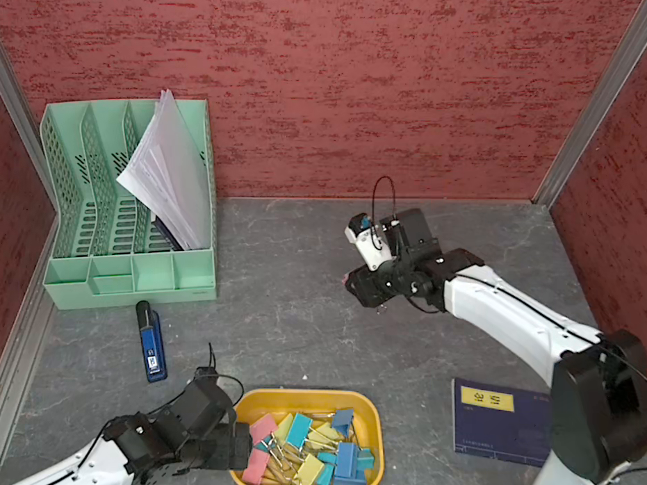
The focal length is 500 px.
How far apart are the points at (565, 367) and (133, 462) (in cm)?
46.3
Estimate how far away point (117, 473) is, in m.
0.552
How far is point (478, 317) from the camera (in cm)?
60.3
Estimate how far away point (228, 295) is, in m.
1.060
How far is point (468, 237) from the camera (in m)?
1.169
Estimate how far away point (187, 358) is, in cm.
96.7
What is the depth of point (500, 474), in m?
0.843
